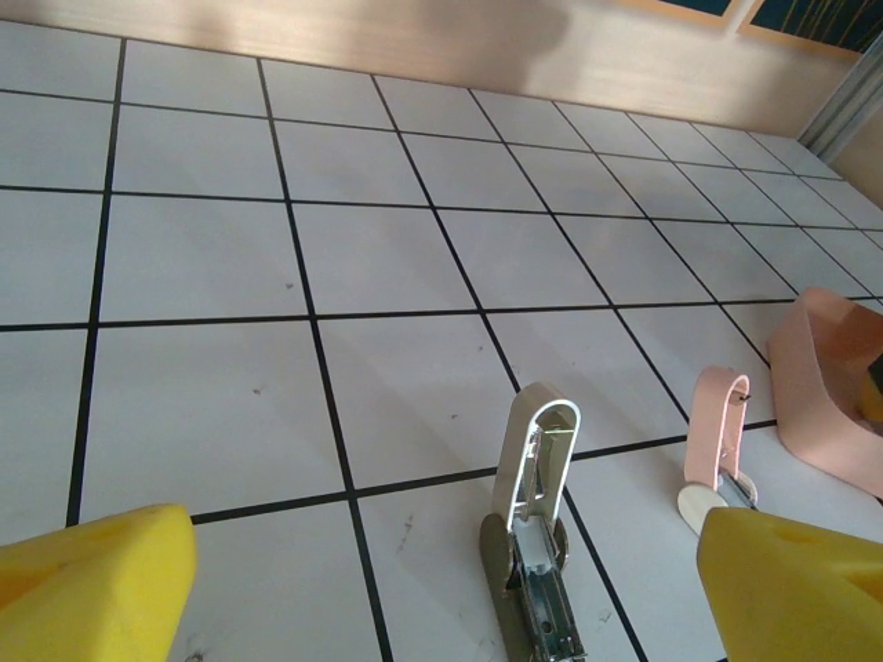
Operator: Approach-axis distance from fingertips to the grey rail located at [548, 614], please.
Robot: 0.064 metres
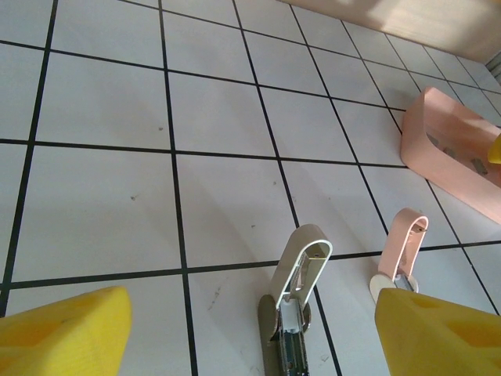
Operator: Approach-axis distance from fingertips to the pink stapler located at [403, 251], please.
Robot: 0.128 metres
